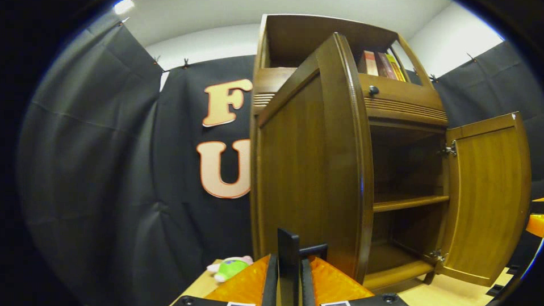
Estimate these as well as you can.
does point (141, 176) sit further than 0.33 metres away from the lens yes
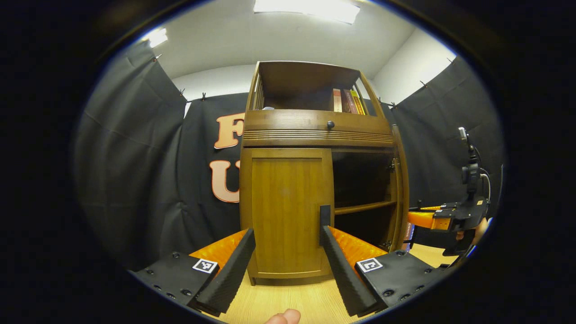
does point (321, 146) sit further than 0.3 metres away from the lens yes
